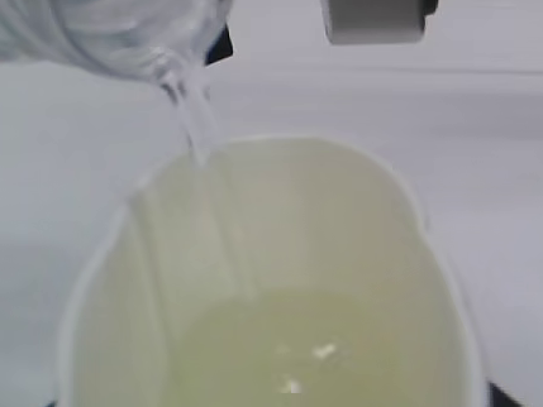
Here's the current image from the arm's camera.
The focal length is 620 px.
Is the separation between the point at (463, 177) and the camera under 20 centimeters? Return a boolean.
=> false
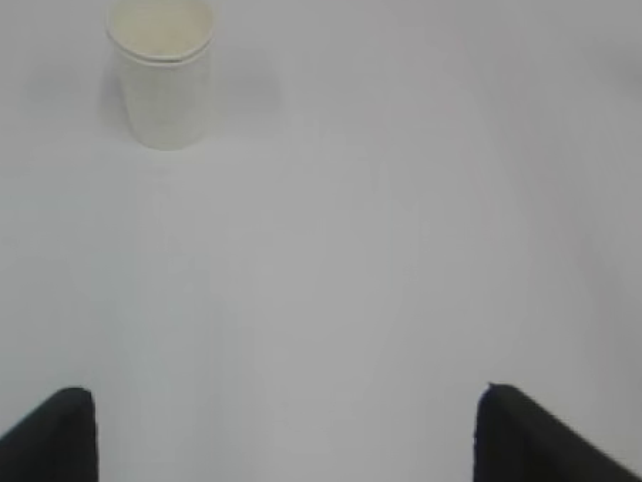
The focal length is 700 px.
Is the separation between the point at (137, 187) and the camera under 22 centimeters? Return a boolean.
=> false
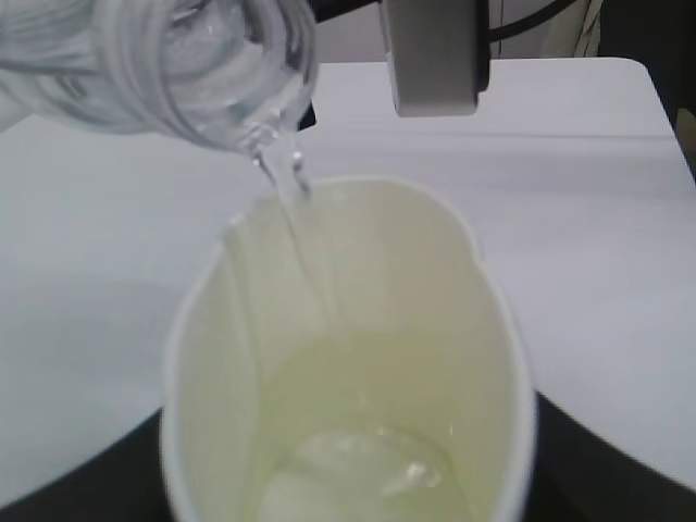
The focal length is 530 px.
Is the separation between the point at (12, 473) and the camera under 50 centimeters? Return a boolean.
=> true
